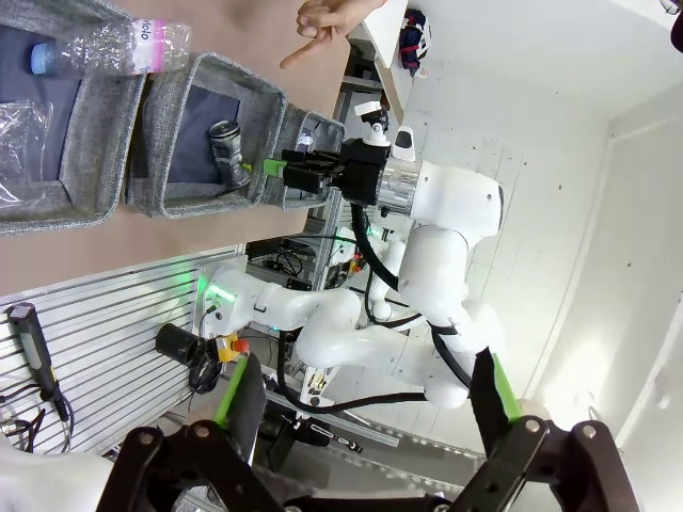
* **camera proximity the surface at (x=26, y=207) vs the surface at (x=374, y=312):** The surface at (x=26, y=207).
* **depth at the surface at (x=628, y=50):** 1.58m.
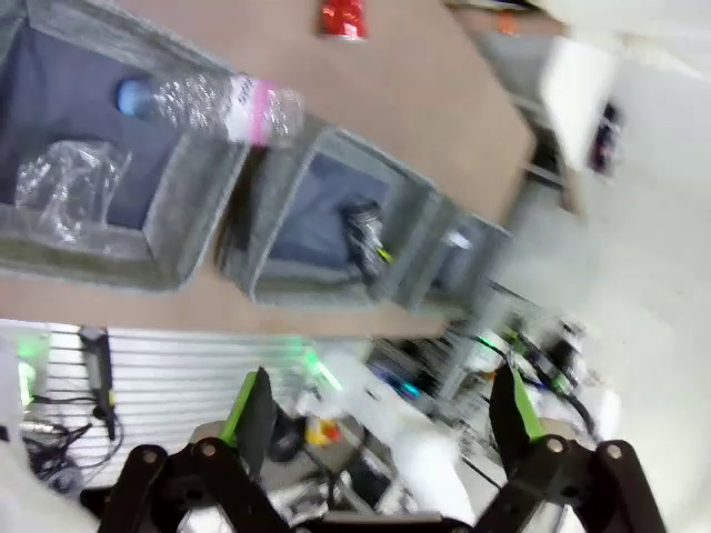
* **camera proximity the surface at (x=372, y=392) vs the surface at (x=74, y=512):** The surface at (x=74, y=512).
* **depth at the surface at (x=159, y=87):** 0.31m.
